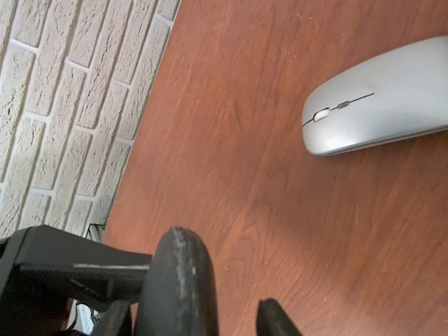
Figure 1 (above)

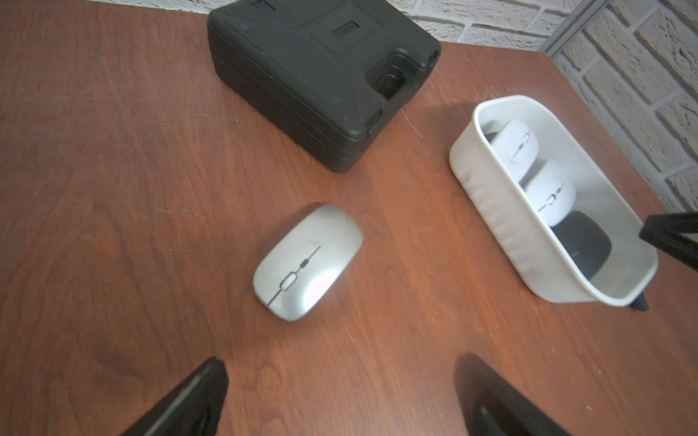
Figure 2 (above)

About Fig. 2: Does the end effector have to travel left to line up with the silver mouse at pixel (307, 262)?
Yes.
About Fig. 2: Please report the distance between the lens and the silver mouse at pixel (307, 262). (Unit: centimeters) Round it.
20 cm.
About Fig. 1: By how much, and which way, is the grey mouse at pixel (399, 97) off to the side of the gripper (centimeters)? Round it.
Right: 14 cm.
